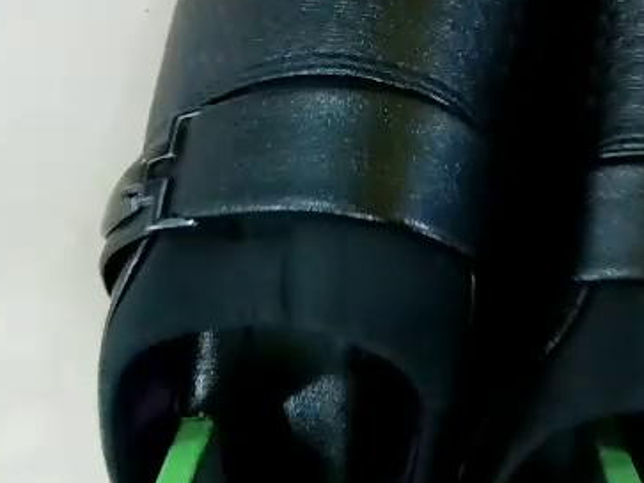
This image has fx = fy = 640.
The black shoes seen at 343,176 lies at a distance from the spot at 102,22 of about 12.1 centimetres.
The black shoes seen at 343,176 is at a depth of 9.7 centimetres.
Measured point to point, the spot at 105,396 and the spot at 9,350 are 13.6 centimetres apart.
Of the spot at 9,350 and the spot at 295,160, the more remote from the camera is the spot at 9,350.
